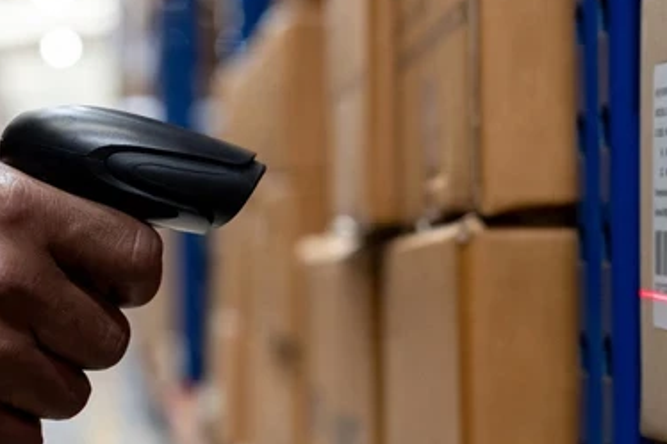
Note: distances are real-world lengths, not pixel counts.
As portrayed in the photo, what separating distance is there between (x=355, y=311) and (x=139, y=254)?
0.74 metres

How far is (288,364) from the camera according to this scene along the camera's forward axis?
98.2 inches

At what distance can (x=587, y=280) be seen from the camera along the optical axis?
1115 millimetres

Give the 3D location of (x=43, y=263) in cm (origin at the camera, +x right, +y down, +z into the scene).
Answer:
(-20, 3, 92)

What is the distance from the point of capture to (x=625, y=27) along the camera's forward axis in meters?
1.03

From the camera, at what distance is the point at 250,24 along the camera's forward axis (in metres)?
3.25

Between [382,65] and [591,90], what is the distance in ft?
1.41

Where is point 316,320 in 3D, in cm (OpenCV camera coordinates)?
(-3, 15, 202)

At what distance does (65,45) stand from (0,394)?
29.3 metres

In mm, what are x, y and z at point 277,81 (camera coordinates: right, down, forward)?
(-101, -254, 2465)

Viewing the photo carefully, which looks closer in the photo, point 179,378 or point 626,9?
point 626,9

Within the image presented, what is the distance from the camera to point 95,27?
28.3 m

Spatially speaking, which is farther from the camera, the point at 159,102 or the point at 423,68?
the point at 159,102

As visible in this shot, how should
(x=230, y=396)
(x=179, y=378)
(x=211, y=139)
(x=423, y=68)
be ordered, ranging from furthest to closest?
(x=179, y=378), (x=230, y=396), (x=423, y=68), (x=211, y=139)

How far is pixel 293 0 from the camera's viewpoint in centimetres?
305

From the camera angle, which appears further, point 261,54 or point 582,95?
point 261,54

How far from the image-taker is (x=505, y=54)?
1114 millimetres

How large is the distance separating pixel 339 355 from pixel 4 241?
0.96m

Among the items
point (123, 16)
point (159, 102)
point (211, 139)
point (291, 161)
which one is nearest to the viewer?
point (211, 139)

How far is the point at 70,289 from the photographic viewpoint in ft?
3.07

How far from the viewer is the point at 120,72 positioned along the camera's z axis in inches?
510

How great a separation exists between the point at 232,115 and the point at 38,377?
2335 mm

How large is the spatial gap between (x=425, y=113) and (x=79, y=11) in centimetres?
2705
